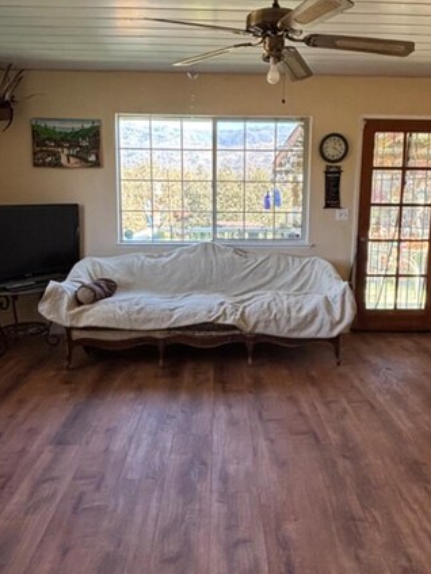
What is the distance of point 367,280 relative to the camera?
470 cm

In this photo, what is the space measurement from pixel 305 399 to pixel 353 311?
36.4 inches

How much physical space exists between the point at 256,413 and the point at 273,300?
3.69ft

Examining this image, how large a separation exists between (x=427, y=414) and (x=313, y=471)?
3.41ft

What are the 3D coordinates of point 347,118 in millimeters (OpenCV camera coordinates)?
(1296, -1656, 4397)

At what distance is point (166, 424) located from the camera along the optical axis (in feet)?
9.60

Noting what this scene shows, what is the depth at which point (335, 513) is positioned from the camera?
6.94ft

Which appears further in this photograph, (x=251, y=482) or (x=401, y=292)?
(x=401, y=292)

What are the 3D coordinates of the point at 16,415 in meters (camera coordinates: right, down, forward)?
(-1.24, 0.79, 3.06)

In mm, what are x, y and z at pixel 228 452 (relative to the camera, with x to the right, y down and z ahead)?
(77, 878, 2605)

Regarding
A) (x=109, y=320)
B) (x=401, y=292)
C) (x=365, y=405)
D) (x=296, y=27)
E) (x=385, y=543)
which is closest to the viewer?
(x=385, y=543)

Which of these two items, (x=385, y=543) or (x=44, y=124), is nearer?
(x=385, y=543)

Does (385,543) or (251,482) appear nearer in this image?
(385,543)

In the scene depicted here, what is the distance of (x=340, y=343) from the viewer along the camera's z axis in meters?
4.04

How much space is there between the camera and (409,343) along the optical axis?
443 cm

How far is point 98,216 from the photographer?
458 cm

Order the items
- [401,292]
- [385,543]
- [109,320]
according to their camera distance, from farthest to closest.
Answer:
[401,292], [109,320], [385,543]

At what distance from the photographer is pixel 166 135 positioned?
449cm

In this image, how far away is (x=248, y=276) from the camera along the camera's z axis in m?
4.44

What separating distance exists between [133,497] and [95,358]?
1.97m

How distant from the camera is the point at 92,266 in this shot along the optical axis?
434 centimetres

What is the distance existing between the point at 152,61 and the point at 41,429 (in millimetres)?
3036

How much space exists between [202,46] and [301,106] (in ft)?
4.15
